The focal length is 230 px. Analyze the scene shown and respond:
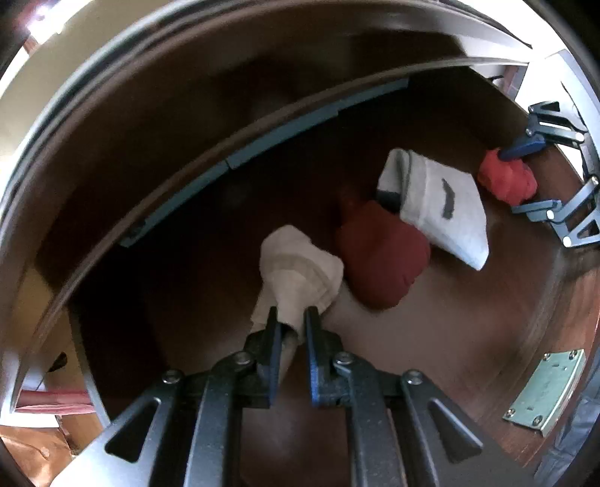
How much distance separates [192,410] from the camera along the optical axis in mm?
62

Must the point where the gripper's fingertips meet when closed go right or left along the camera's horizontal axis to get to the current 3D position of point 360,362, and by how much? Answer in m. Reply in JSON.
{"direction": "right", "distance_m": 0.024}

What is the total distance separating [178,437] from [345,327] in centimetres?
13.3

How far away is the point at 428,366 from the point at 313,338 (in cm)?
11.7

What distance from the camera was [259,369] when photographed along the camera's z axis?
74 millimetres

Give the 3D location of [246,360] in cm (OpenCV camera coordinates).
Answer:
(-1.8, 3.8, 7.6)

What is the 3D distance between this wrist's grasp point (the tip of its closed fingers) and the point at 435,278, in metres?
0.117

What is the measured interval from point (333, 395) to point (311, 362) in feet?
0.057

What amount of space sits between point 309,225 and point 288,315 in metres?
0.088

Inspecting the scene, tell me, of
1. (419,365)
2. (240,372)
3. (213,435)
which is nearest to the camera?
(213,435)

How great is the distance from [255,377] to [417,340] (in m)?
0.131

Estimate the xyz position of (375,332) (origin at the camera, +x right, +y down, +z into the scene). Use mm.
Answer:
(59, 55, 154)

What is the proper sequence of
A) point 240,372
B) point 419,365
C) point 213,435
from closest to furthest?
1. point 213,435
2. point 240,372
3. point 419,365

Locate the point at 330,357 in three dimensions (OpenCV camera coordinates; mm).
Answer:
(14, 38, 80)

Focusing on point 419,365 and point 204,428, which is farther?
point 419,365

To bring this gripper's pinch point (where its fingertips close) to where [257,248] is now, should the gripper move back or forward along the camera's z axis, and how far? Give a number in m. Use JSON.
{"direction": "forward", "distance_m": 0.050}

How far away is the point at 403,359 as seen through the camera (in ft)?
0.474

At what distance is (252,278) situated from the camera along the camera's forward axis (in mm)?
176

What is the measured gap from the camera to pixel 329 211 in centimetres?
18.0

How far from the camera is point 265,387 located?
0.067m

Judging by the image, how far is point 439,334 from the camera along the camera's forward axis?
0.474 ft

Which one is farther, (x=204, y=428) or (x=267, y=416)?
(x=267, y=416)

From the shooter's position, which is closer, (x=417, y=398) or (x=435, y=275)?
(x=417, y=398)

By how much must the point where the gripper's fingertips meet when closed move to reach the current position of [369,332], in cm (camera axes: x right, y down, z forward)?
(5.4, 2.1, 2.4)

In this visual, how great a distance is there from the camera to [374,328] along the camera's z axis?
6.10 inches

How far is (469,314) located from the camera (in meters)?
0.144
